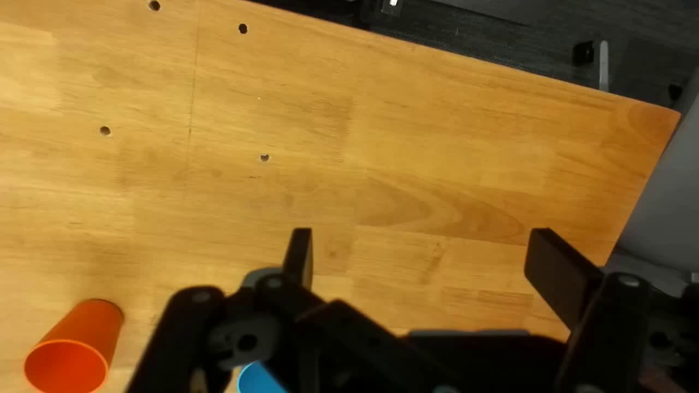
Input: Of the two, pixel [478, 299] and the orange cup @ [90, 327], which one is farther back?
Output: Pixel [478, 299] sits farther back.
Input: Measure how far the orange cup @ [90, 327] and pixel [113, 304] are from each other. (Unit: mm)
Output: My estimate is 59 millimetres.
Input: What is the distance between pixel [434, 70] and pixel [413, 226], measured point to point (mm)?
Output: It's about 190 millimetres.
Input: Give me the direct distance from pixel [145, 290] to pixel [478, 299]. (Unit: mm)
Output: Just about 439 millimetres.
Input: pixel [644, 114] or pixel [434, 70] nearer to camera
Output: Pixel [434, 70] is nearer.
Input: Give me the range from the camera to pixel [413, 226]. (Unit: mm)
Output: Estimated at 508 millimetres.
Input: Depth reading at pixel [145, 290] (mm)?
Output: Pixel [145, 290] sits about 480 millimetres away.
